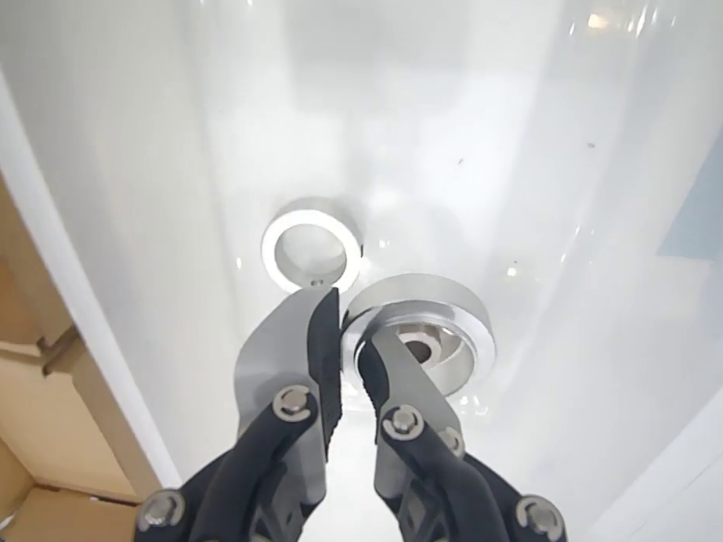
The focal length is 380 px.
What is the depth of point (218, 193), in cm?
18.3
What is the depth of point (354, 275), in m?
0.193
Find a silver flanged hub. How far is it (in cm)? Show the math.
Location: (435, 316)
Edges: (344, 325), (494, 340)
Span in the image = sqrt((494 - 344)**2 + (340 - 325)**2) = 151 px
Real span ~ 5.0 cm
Depth = focal length * real span / span in the image = 380 * 5.0 / 151 = 12.6 cm
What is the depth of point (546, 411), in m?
0.252
